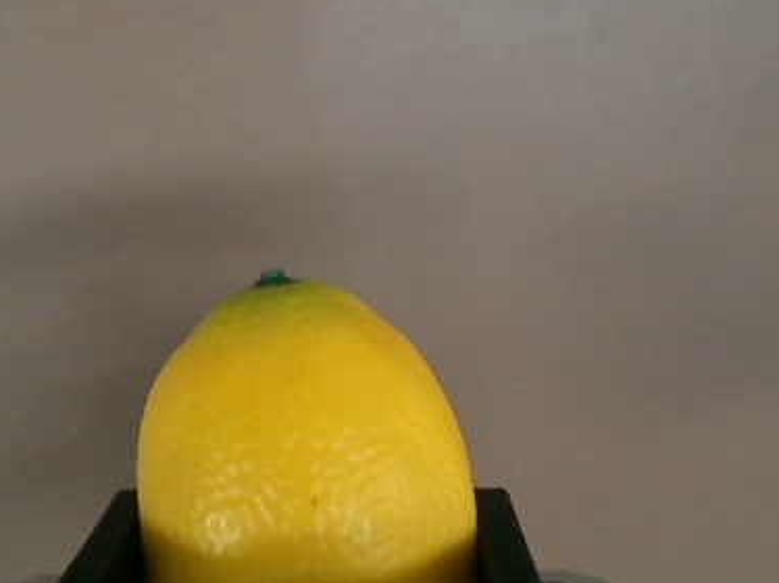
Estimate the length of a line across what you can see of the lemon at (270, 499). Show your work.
Physical size ~ 5.7 cm
Endpoints: (140, 501), (473, 496)
Apparent size = sqrt((473 - 140)**2 + (501 - 496)**2) = 333 px
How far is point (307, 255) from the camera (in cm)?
29.6
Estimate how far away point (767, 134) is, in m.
0.294
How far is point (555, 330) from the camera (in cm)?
30.4
